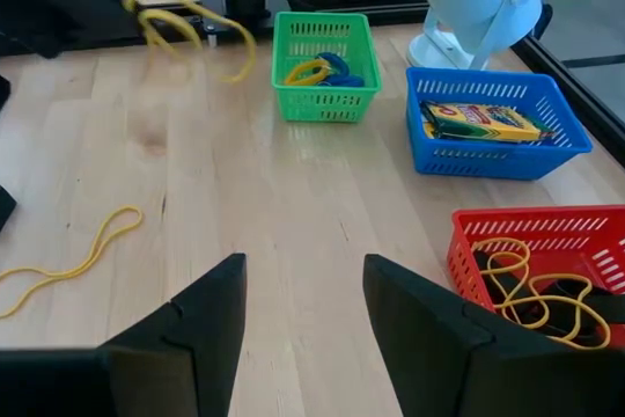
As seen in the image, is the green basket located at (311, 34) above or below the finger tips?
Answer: Above
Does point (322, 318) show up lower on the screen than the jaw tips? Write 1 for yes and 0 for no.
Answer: 1
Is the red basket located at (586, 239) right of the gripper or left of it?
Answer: Right
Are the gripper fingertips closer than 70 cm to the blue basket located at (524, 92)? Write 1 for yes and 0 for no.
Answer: 1
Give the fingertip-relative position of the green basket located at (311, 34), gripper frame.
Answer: Right by 3.6 cm; up by 9.3 cm; forward by 43.7 cm
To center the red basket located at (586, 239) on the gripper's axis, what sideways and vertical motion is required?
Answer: Right by 25.7 cm; down by 8.4 cm
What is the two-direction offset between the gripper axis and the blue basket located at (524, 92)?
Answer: Right by 26.2 cm; up by 2.9 cm
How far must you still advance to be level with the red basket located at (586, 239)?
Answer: 19.5 cm
